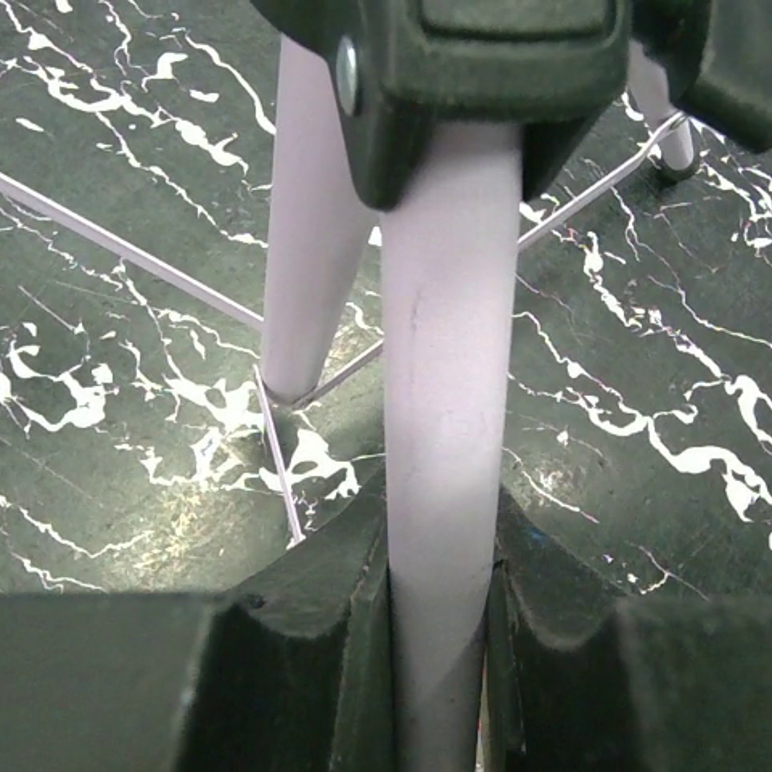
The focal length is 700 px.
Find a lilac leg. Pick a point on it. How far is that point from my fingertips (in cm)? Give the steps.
Where the fingertips would meet: at (438, 475), depth ≈ 14.9 cm
Lilac leg: at (449, 234), depth ≈ 5.9 cm
Ahead = object depth - fingertip depth = 5.9 - 14.9 = -9.0 cm
Right of the fingertips ≈ 0.2 cm
Down from the fingertips ≈ -3.1 cm
Total distance = √(ahead² + right² + down²) = √((-9.0)² + 0.2² + (-3.1)²) = 9.5 cm
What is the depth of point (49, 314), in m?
0.258
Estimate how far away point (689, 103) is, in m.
0.058
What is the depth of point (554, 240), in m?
0.328
